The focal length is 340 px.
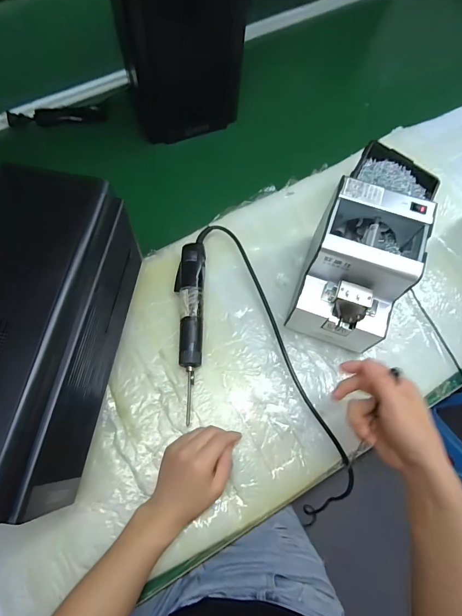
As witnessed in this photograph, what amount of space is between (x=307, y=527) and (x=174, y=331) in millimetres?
556

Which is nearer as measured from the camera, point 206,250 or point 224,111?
point 206,250

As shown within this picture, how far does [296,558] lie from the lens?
496 mm

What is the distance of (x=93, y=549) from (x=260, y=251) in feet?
1.62

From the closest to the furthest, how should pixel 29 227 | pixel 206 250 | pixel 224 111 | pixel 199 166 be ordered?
pixel 29 227 < pixel 206 250 < pixel 224 111 < pixel 199 166

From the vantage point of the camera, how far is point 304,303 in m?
0.47

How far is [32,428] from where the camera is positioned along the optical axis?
0.29 m

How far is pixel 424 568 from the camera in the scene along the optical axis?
33.8 centimetres

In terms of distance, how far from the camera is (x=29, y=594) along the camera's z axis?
14.68 inches

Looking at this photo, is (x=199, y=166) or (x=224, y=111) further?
(x=199, y=166)

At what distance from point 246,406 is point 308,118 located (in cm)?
64.5

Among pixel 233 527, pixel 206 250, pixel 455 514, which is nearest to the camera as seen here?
pixel 455 514

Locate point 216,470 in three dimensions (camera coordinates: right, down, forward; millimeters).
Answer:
(-20, 199, 397)

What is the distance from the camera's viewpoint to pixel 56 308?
0.32 m

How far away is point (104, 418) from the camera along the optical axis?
1.509 feet

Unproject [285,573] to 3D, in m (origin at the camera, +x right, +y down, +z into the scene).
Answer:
(0.079, 0.391, 0.473)

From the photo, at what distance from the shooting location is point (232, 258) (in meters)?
0.55

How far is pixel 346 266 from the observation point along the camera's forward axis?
438 mm

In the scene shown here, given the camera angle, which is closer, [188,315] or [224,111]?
[188,315]

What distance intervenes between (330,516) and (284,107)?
2.899 ft

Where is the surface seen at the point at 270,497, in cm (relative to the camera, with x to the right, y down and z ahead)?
(5.0, 25.5, 43.8)

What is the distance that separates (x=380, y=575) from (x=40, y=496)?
655mm

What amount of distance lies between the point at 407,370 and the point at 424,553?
0.26 meters
